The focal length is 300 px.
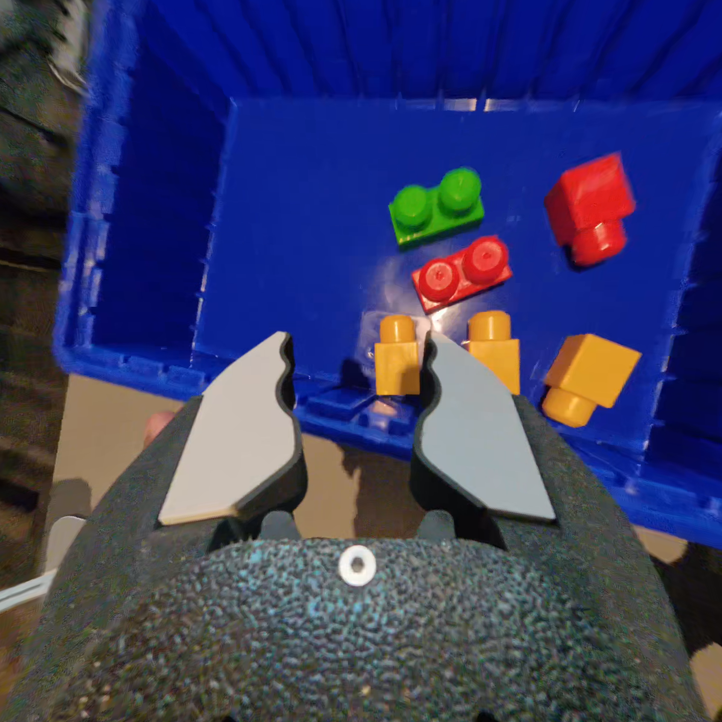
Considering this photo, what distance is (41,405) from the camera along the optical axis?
1.32 meters

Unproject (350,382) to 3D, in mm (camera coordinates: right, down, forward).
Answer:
(-9, 18, 260)

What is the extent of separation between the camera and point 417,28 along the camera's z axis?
0.19 metres

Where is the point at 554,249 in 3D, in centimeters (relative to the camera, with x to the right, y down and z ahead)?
(14.3, -8.2, 22.4)

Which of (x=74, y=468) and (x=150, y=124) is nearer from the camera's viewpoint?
(x=150, y=124)

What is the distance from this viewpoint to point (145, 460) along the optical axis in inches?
2.76

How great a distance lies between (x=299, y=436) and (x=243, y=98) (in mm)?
337

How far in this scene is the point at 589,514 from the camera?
60 mm

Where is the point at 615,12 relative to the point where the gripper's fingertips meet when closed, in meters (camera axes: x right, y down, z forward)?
(0.140, -0.179, 0.023)

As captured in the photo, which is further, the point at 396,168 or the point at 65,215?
the point at 65,215

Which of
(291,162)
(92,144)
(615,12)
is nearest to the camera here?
(615,12)

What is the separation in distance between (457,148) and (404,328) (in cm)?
15.2

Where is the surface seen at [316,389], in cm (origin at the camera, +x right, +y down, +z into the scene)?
(-3.1, 2.0, 20.7)

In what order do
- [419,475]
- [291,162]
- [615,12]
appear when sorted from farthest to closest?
[291,162]
[615,12]
[419,475]

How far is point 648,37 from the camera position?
0.17 metres

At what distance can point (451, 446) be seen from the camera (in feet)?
0.24

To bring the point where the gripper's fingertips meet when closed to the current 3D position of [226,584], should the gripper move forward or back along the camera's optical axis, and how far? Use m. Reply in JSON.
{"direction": "back", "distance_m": 0.096}

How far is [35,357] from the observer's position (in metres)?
1.33

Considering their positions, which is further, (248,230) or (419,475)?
(248,230)

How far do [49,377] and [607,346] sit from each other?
1.88 meters

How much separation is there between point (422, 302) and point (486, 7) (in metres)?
0.17

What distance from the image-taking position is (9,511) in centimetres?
135.6

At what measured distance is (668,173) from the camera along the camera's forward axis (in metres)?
0.21

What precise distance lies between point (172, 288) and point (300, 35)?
20.9 cm

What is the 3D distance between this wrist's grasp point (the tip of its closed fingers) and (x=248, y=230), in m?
0.20

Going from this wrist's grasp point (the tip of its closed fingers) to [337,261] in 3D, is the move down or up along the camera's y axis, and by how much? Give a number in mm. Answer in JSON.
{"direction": "up", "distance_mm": 75}

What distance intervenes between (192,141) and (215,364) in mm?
186
